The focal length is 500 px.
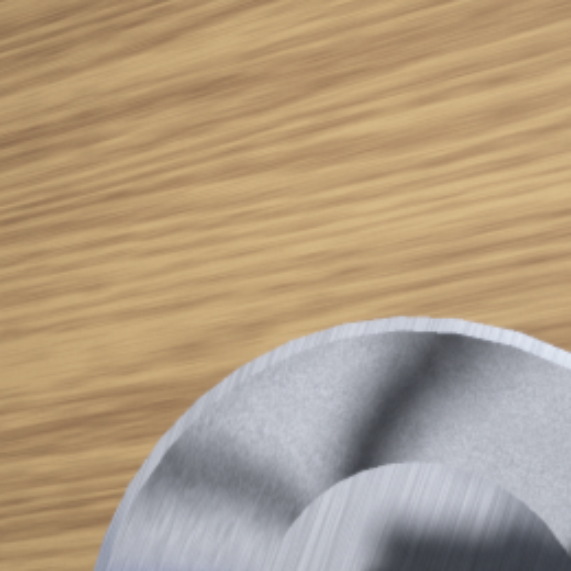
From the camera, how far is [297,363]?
112 millimetres

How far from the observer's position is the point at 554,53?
132mm

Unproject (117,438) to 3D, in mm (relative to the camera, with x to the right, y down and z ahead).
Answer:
(-45, 44, 152)

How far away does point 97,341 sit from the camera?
0.16 metres

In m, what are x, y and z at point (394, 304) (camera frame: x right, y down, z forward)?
(0.030, 0.005, 0.131)

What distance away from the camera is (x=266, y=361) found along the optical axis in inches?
4.48

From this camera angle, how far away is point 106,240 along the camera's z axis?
173 millimetres

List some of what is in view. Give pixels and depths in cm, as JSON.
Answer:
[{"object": "plate", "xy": [438, 561], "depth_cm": 10.5}]

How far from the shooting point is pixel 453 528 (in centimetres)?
10.5

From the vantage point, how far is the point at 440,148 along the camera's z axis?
13.8 centimetres

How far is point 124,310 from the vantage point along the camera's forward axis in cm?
16.3
